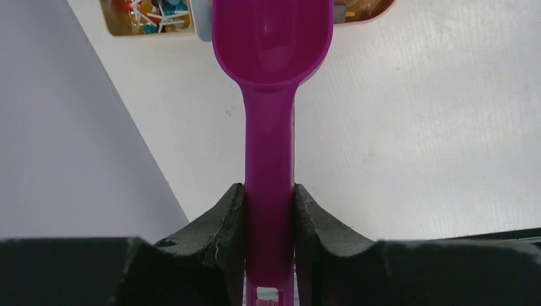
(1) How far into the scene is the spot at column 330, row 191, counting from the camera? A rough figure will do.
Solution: The camera is 39 cm from the spot at column 330, row 191.
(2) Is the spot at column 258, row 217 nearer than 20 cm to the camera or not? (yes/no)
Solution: yes
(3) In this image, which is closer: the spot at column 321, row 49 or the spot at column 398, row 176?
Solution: the spot at column 321, row 49
